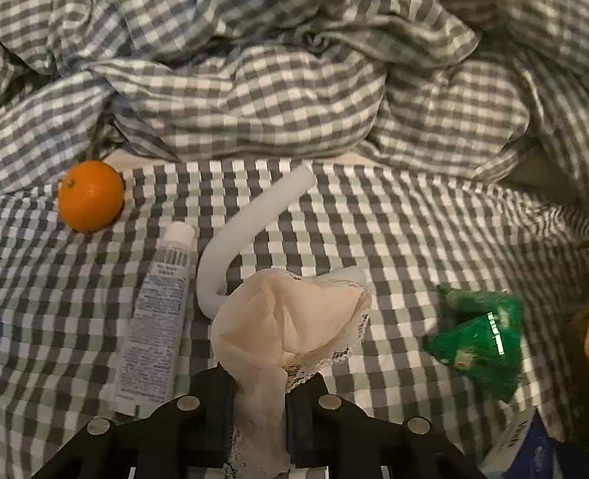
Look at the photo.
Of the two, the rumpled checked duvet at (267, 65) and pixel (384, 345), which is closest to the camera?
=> Pixel (384, 345)
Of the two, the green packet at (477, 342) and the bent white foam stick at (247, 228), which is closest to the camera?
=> The green packet
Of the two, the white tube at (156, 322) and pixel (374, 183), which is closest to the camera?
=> The white tube at (156, 322)
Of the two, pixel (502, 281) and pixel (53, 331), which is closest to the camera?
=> Pixel (53, 331)
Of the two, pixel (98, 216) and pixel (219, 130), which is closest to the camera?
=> Pixel (98, 216)
